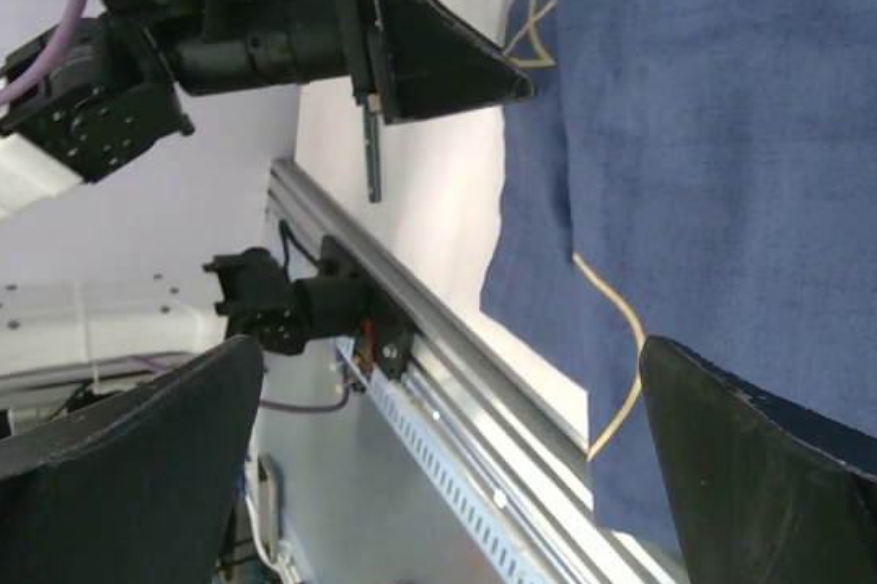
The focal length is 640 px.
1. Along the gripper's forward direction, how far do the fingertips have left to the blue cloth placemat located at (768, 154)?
0.136 m
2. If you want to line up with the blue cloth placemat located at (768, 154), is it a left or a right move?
Right
